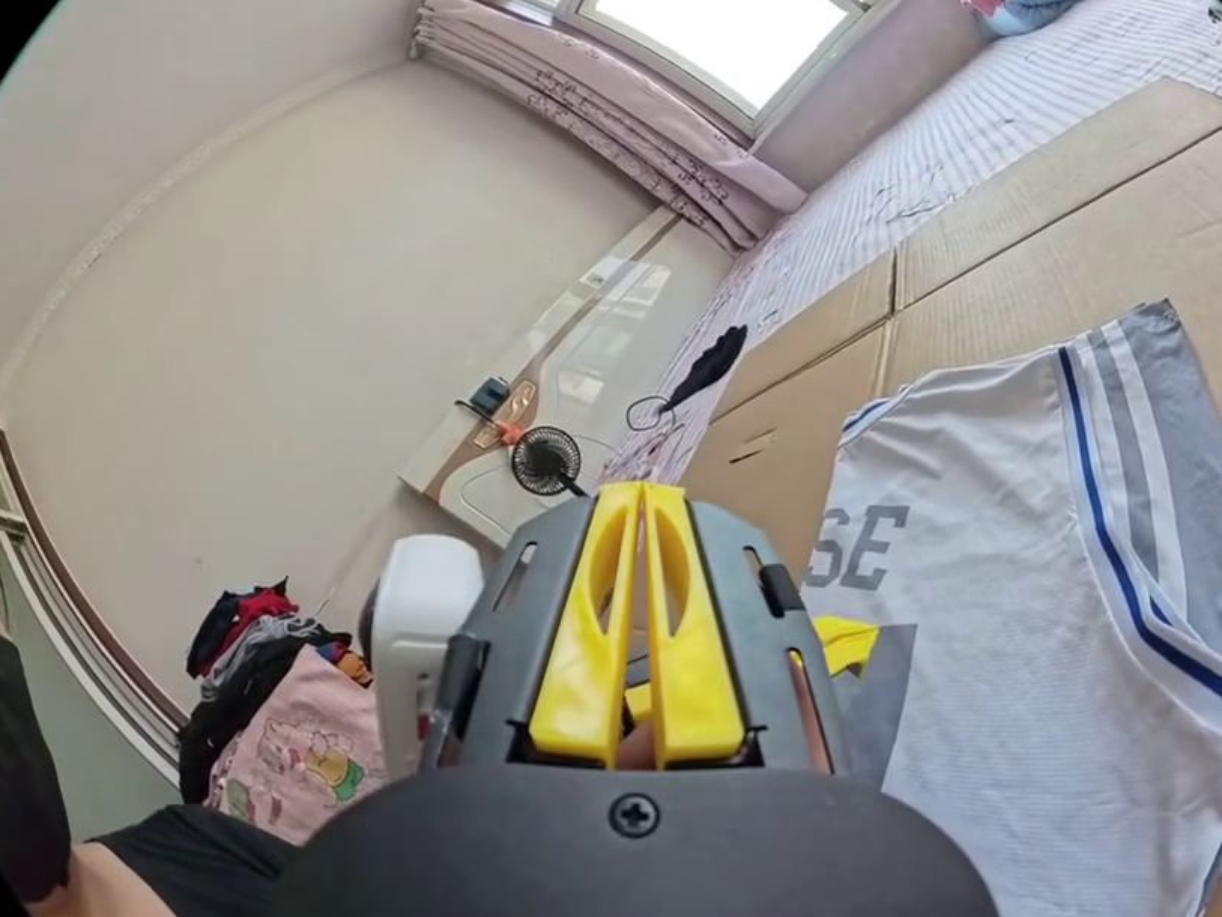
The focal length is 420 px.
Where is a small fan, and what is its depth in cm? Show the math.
Pixel: (544, 462)
Edges: (511, 461), (580, 461)
Span in pixels = 580 - 511 = 69 px
Physical span ≈ 24.2 cm
Depth = focal length · physical span / span in pixels = 420 · 24.2 / 69 = 147.3 cm
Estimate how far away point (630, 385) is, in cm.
211.9
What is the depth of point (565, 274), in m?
2.30
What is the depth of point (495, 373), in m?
1.92
